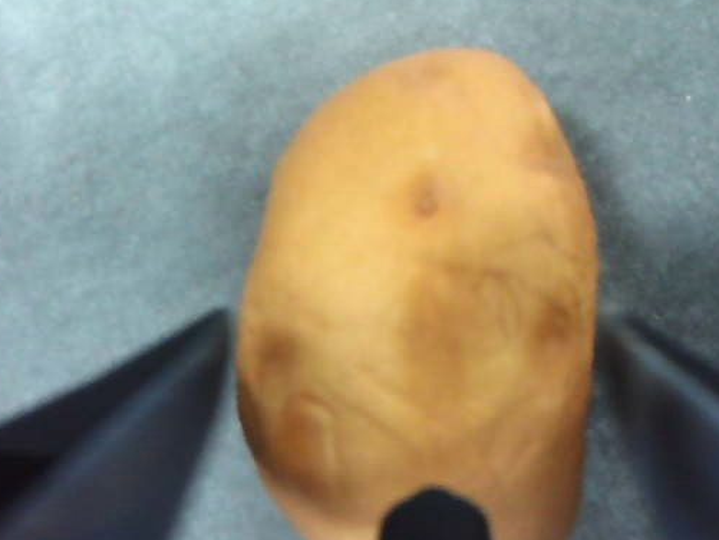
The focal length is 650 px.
What is the separation between the fingertips and the orange-brown potato (m)? -> 0.048 metres
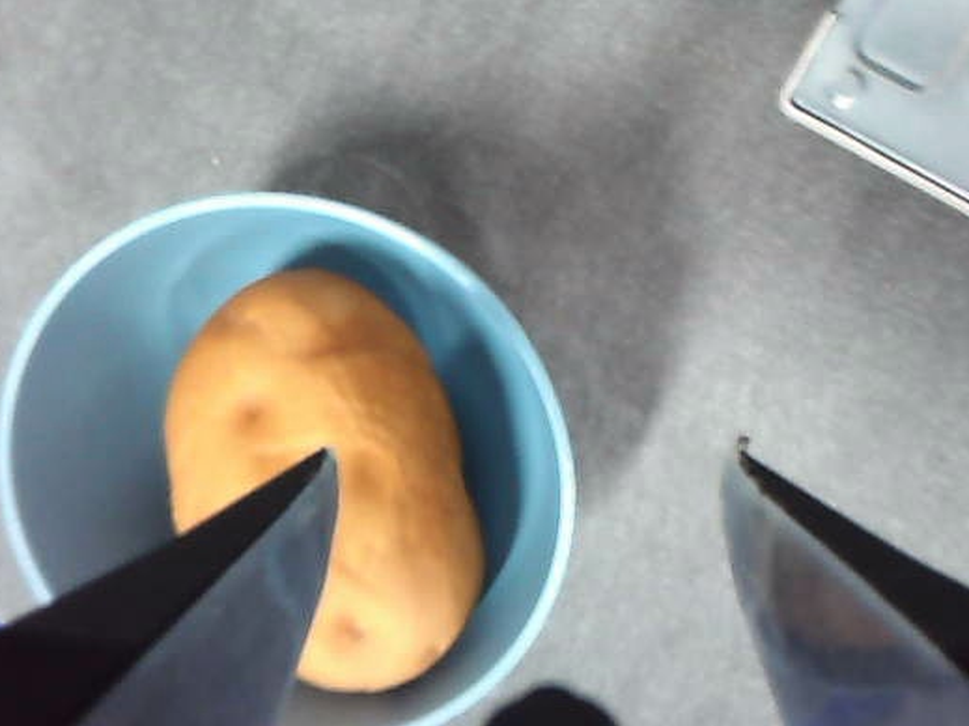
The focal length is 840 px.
What is the separation between the fingertips and the potato at column 372, row 506 (m)? -> 0.045 metres
